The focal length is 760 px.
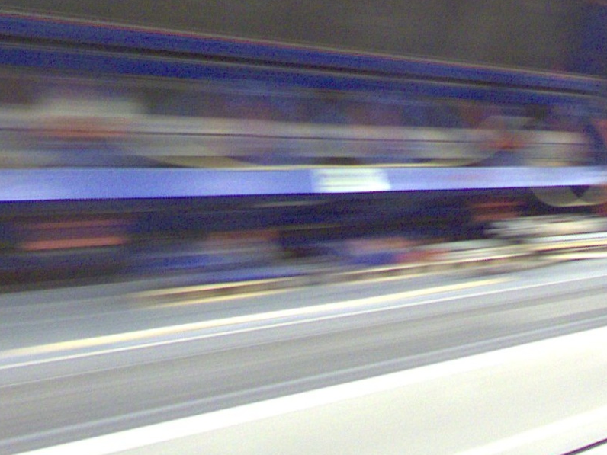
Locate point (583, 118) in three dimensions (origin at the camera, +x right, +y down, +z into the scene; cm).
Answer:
(446, -166, 1148)

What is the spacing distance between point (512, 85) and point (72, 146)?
5874 millimetres

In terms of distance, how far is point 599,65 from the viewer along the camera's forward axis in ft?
43.0

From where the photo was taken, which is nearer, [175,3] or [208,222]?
[208,222]

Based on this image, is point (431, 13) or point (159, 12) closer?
point (159, 12)

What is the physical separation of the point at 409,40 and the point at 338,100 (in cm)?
152

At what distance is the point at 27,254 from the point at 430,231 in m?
5.41

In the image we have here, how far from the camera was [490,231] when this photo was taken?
472 inches

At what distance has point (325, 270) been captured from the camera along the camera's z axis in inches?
346

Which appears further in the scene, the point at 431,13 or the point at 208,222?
the point at 431,13

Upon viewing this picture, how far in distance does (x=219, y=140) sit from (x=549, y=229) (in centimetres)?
491

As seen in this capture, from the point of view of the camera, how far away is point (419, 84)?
9904 mm

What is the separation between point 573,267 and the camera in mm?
9471

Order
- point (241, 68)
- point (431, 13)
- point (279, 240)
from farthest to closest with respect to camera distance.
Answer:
1. point (431, 13)
2. point (279, 240)
3. point (241, 68)

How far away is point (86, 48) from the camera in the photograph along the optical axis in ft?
24.9

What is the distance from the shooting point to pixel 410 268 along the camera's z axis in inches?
386

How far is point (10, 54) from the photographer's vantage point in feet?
25.1

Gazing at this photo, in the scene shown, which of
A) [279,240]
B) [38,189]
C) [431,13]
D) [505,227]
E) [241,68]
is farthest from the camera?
[431,13]

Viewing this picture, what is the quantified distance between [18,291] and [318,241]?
3.56m

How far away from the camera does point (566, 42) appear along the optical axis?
44.4 ft

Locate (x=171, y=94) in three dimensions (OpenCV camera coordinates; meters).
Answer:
(-1.72, -1.72, 10.57)

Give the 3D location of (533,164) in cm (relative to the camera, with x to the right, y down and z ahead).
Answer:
(349, -90, 1115)

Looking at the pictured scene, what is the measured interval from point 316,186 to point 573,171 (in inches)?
174
